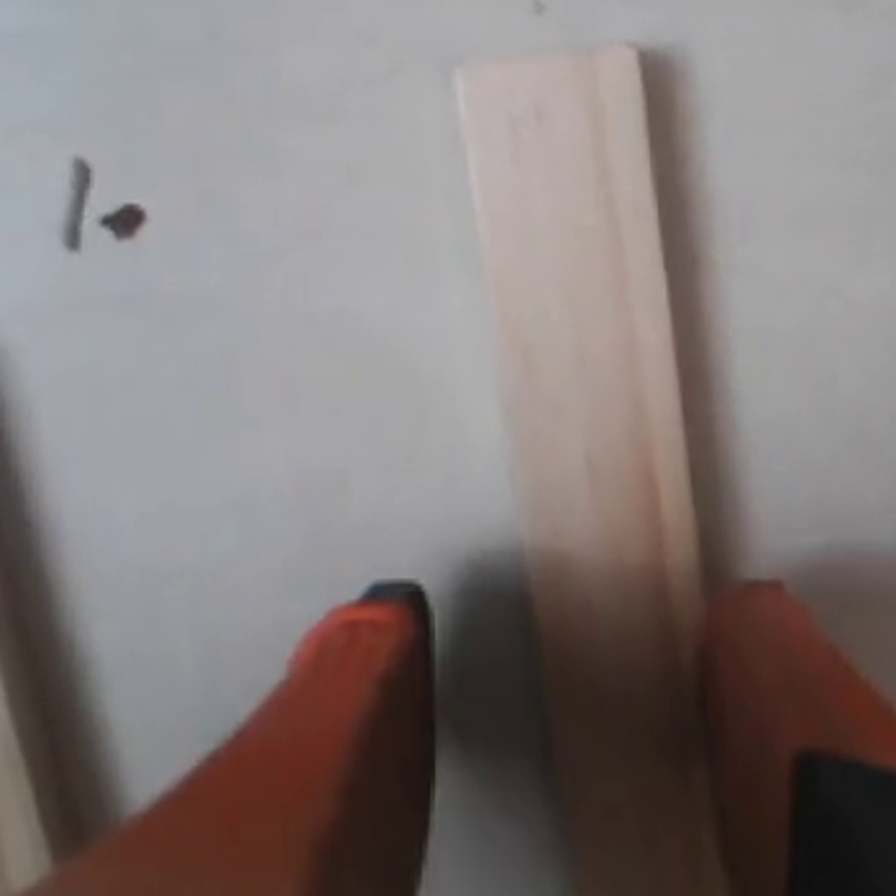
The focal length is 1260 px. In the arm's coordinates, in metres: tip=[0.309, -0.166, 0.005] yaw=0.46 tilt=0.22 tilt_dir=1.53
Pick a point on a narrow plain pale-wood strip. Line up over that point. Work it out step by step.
Narrow plain pale-wood strip: at (574, 369)
Where the gripper would land: (577, 659)
Offset right in the picture ≈ 0.000 m
Offset up in the picture ≈ 0.028 m
Picture right, in the arm's axes = (cos(yaw), sin(yaw)) = (cos(0.46), sin(0.46)) = (0.896, 0.444)
Picture up, in the arm's axes = (-sin(yaw), cos(yaw)) = (-0.444, 0.896)
Move = offset right * picture right + offset up * picture up = 0.000 * (0.896, 0.444) + 0.028 * (-0.444, 0.896) = (-0.012, 0.025) m
New position = tip + move = (0.309, -0.166) + (-0.012, 0.025) = (0.297, -0.141) m
Distance to move = sqrt((-0.012)^2 + 0.025^2) = 0.028 m
Lined up before the move (within 0.02 m)? 0.028 >= 0.02, so no
